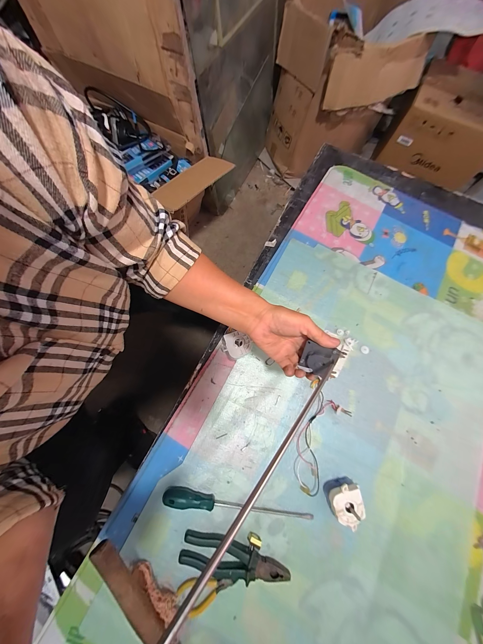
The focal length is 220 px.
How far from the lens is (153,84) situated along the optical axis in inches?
21.63

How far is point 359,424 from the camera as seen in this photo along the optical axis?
0.483 metres

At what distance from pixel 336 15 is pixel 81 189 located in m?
1.040

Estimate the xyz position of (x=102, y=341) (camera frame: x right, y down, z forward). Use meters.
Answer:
(-0.186, 0.025, 0.290)

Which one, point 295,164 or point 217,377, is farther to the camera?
point 295,164

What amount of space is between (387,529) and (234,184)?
1.200m

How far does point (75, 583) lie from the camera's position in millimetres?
392

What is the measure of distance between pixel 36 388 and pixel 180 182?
2.189 feet

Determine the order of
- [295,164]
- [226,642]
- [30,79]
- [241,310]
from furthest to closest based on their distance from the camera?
[295,164]
[226,642]
[241,310]
[30,79]

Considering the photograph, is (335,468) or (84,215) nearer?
(84,215)

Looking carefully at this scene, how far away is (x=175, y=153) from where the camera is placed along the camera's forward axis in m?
0.730

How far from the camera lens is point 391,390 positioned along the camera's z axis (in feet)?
1.660

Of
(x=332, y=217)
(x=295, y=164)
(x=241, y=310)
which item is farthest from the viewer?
(x=295, y=164)

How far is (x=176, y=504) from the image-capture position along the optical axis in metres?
0.405

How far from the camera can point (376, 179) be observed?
70.2cm

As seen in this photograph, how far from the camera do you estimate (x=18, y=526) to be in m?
0.206

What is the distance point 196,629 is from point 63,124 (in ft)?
2.268

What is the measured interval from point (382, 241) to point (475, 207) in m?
0.351

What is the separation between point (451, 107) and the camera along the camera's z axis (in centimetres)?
74.3

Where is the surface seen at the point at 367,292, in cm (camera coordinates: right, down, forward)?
(33.7, -8.0, 57.8)

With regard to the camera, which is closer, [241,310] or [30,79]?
[30,79]

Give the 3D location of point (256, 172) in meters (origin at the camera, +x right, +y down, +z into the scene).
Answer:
(0.074, -0.743, 1.044)

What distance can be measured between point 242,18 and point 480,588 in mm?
1438
